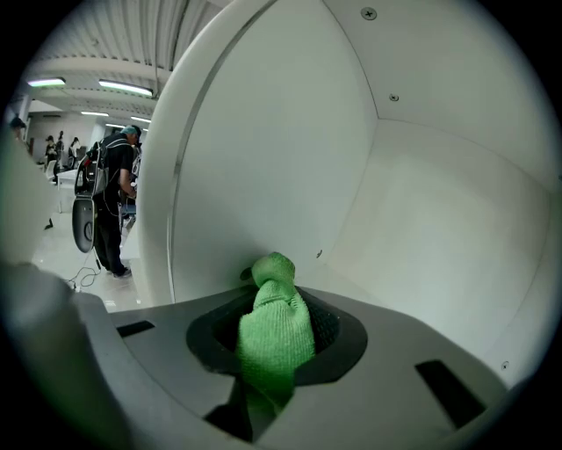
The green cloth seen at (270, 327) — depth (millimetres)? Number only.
60

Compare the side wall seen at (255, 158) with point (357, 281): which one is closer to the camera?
side wall seen at (255, 158)

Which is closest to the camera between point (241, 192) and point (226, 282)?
point (241, 192)

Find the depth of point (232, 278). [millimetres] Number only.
103

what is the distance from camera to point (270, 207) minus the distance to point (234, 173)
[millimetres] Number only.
27

